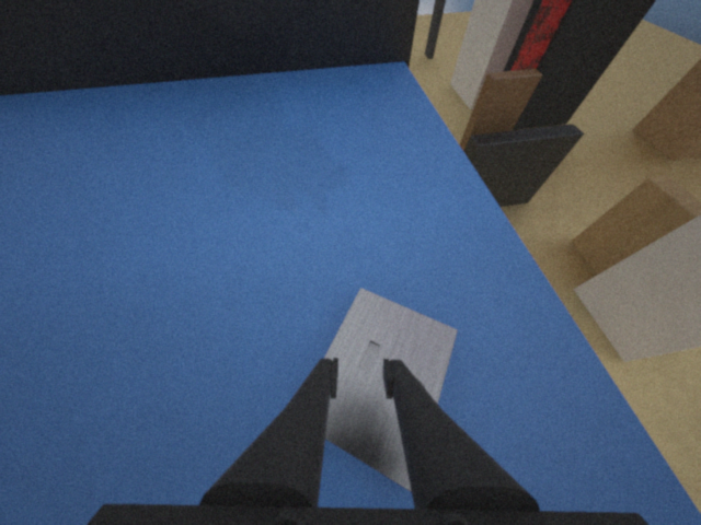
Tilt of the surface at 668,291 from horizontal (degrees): 90
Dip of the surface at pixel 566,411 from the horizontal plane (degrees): 0
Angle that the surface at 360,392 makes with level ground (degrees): 0
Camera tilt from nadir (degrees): 32
